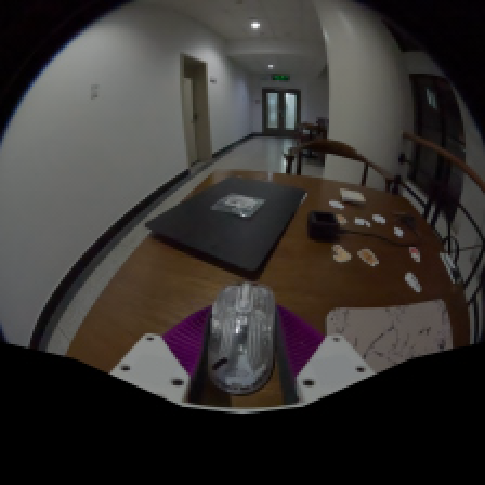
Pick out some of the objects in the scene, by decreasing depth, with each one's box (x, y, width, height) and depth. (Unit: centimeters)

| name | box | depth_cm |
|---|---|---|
| wooden chair | [284, 139, 110, 54] | 104.6 |
| clear plastic packet | [212, 193, 52, 26] | 37.3 |
| black laptop | [147, 178, 158, 95] | 28.2 |
| small sticker | [331, 245, 20, 17] | 27.6 |
| small sticker | [357, 249, 22, 17] | 27.3 |

